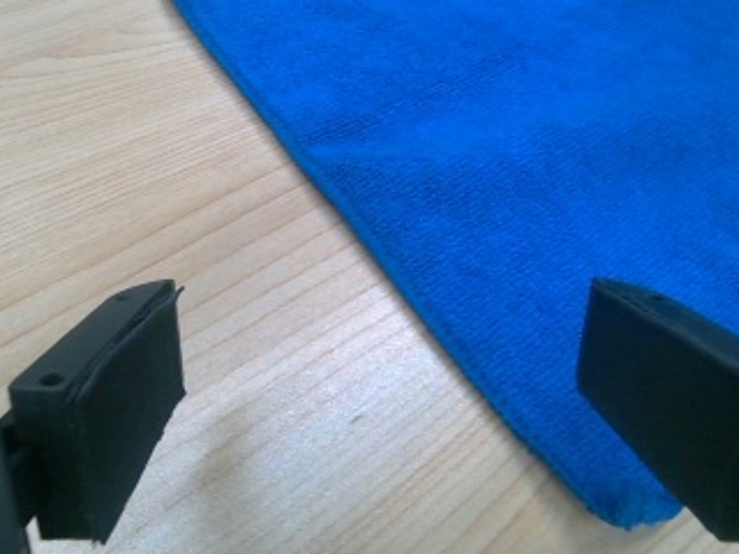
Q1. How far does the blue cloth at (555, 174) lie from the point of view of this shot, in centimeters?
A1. 17.6 cm

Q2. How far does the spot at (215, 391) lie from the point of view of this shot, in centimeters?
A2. 12.8 cm

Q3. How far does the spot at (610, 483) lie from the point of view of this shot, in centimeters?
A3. 12.6 cm

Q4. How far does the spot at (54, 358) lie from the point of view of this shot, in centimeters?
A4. 6.6 cm

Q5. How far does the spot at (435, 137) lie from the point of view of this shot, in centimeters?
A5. 17.9 cm

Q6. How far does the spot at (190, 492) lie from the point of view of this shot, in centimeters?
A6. 11.5 cm

